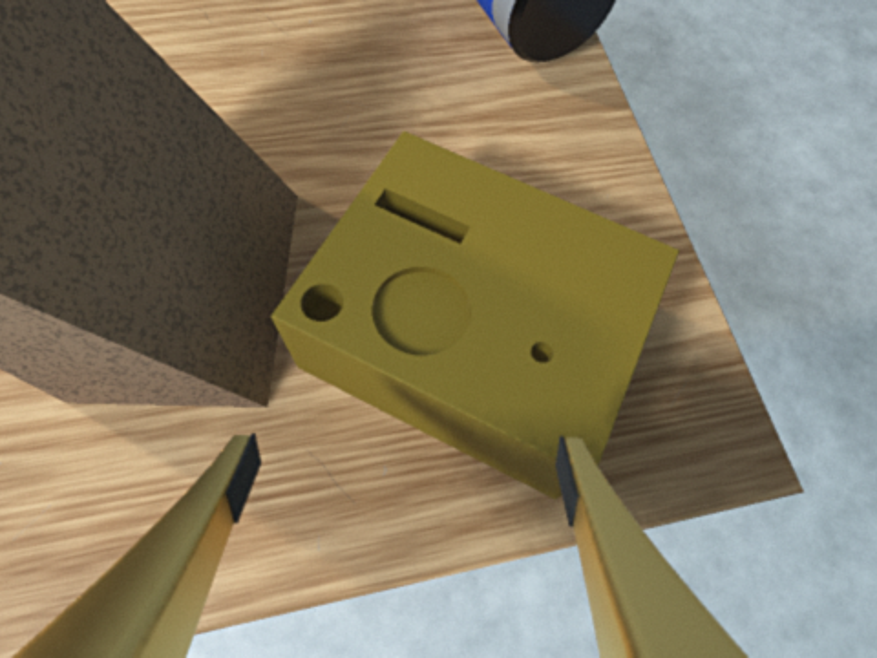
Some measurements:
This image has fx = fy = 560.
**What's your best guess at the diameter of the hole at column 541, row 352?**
0.8 centimeters.

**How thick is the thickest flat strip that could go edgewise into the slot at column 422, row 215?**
1.0 centimeters.

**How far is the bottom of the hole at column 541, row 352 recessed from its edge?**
0.8 centimeters.

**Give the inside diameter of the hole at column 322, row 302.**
1.6 centimeters.

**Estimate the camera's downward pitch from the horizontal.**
66°.

